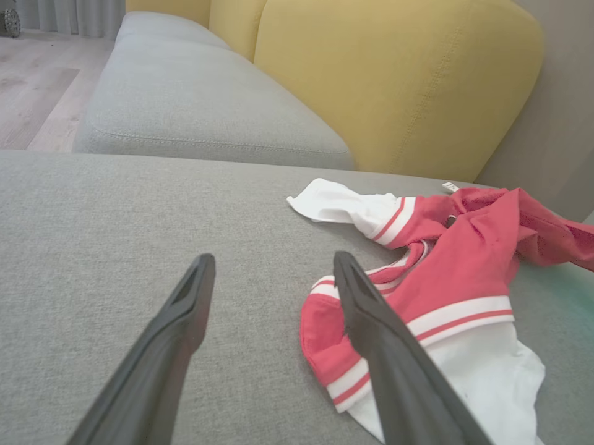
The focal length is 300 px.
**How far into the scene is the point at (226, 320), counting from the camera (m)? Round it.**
0.19

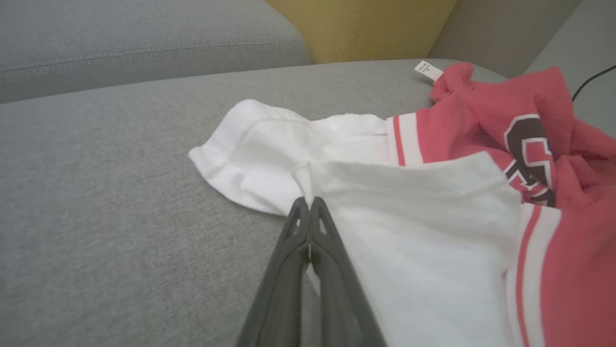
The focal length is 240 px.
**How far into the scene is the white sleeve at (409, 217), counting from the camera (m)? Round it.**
0.11

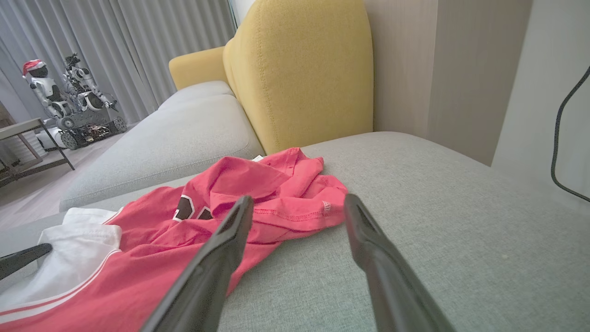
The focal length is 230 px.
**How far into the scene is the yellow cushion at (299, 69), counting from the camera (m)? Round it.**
0.51

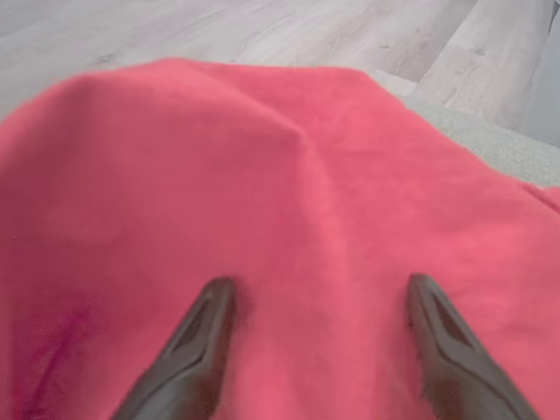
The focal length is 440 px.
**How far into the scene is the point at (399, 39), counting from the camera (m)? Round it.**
1.33

